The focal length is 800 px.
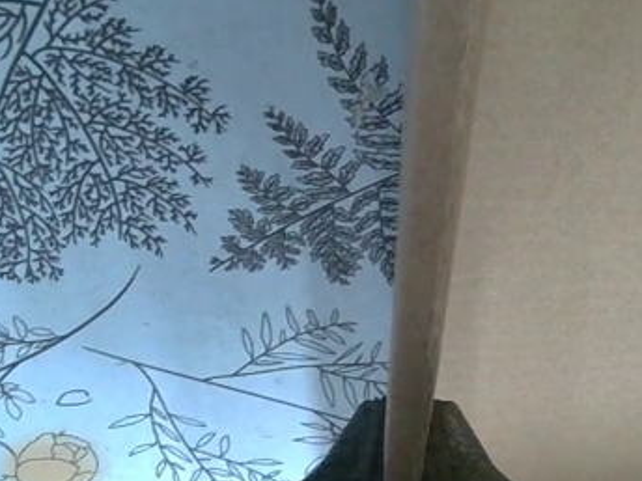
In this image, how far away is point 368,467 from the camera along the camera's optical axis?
10.2 cm

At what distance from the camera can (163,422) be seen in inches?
6.86

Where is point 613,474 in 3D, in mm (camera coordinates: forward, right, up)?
(181, 70, -56)

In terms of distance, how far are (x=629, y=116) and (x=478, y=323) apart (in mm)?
49

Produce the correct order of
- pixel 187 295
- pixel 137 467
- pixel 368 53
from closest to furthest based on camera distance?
pixel 368 53 → pixel 187 295 → pixel 137 467

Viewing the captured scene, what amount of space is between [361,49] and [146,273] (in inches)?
2.29

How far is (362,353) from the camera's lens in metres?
0.167

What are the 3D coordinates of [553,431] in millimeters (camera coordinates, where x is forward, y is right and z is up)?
(174, 53, -43)

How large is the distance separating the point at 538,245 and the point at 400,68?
42mm

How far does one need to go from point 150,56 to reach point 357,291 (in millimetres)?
57

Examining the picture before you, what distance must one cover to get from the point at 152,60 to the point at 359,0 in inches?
1.38

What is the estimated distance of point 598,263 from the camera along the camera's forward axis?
0.152 meters

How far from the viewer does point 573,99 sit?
5.38 inches

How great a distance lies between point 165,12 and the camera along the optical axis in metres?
0.135

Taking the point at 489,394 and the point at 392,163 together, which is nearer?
the point at 392,163

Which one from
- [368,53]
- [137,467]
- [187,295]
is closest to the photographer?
[368,53]

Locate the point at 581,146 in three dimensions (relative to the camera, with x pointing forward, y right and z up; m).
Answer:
(0.141, 0.047, 0.017)

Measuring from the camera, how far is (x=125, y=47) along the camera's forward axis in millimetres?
137

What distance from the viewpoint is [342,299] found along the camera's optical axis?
16.0 cm

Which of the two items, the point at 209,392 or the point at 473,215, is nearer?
the point at 473,215

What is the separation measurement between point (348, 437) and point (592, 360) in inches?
2.86

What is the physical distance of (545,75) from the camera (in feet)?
0.442
